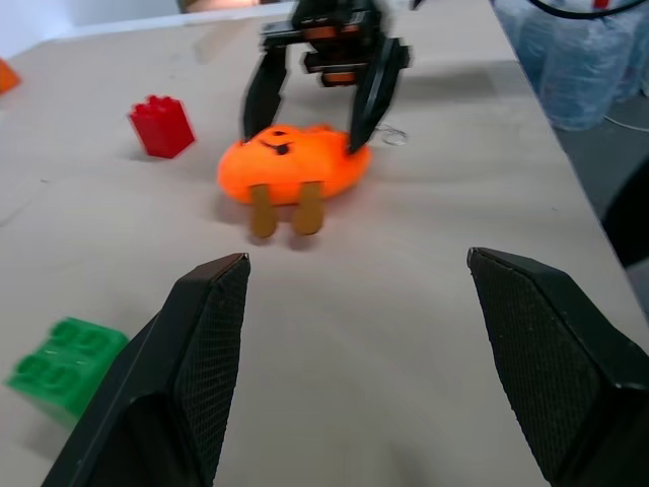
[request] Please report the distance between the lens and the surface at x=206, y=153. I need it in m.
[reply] 0.327
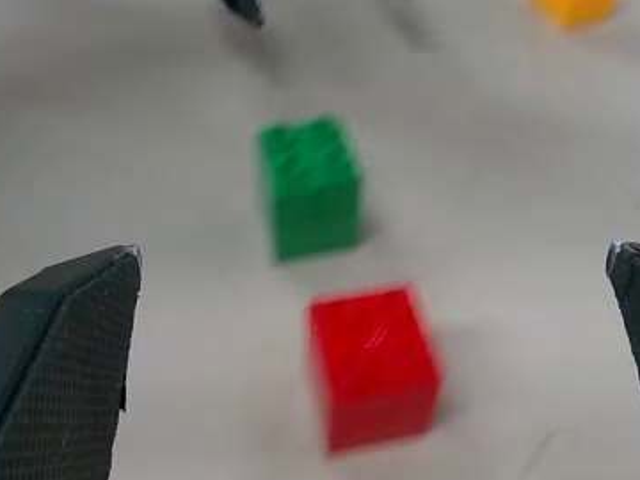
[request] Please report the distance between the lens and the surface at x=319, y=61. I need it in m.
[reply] 0.324
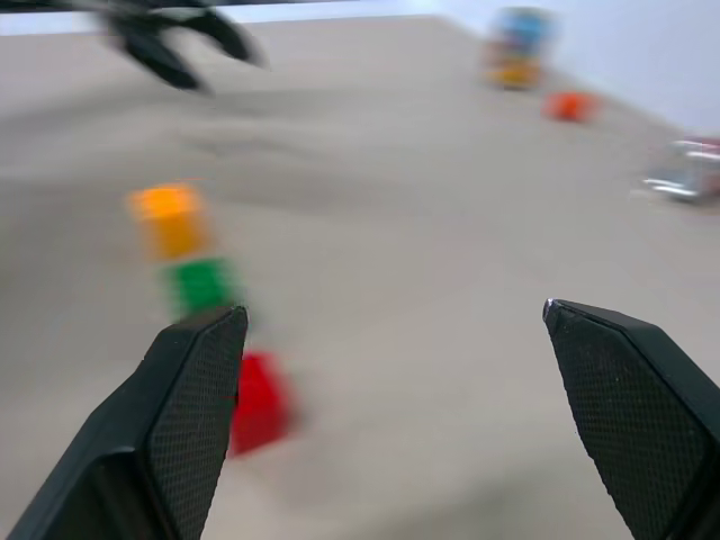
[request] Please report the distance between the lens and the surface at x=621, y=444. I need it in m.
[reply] 0.073
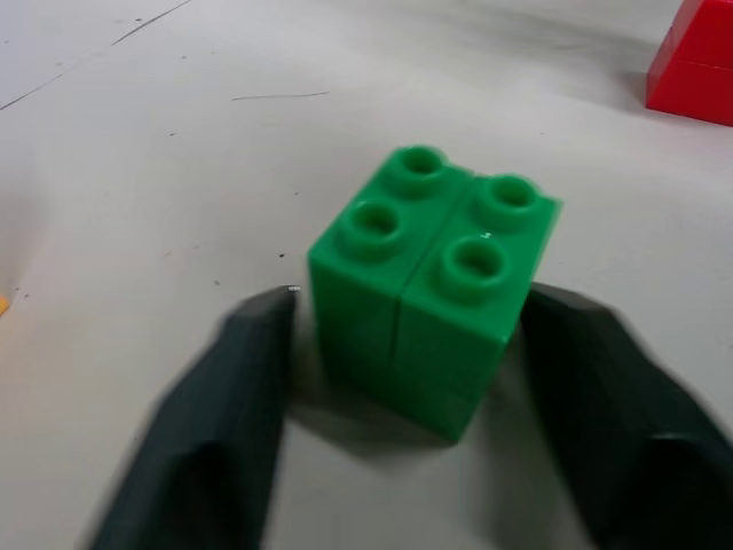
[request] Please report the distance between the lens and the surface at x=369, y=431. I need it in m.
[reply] 0.088
